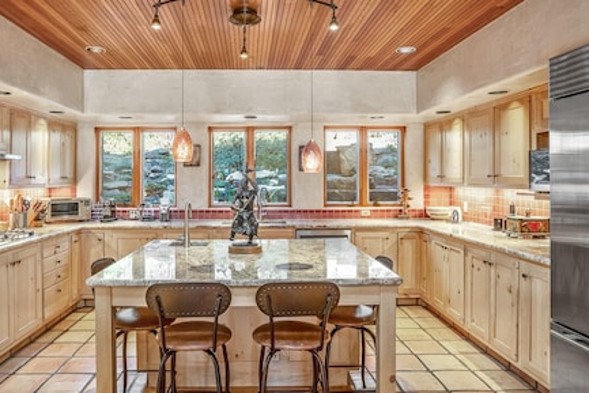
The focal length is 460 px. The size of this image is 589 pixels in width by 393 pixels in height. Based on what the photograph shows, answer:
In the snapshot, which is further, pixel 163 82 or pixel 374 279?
pixel 163 82

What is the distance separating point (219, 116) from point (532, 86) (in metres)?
3.32

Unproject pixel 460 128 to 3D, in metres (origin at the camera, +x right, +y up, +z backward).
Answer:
(1.84, 0.77, -5.25)

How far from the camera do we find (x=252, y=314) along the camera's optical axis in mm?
3107

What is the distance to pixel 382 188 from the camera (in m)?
6.34

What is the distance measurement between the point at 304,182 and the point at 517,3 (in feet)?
11.1

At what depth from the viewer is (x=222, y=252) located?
3337mm

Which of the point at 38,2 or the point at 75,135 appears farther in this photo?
the point at 75,135

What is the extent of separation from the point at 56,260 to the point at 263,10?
3211 millimetres

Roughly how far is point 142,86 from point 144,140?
3.44 feet

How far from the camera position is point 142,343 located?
324 cm

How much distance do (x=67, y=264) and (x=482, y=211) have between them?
4.71m

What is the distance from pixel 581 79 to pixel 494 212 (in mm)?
2711

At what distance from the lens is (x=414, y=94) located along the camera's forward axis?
5.49 meters

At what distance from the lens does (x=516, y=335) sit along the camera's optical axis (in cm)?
351

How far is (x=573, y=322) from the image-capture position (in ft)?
9.12

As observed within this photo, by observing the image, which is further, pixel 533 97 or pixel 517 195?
pixel 517 195

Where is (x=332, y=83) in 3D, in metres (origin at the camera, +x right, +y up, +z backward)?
(0.44, 1.34, -5.40)

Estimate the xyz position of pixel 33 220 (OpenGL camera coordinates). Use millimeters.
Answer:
(-2975, -279, -4958)

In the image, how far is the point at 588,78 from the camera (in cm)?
263

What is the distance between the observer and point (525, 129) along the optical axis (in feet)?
13.1

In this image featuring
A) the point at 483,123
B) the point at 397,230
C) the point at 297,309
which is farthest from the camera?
the point at 397,230

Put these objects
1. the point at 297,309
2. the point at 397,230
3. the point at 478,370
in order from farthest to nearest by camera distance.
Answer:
1. the point at 397,230
2. the point at 478,370
3. the point at 297,309
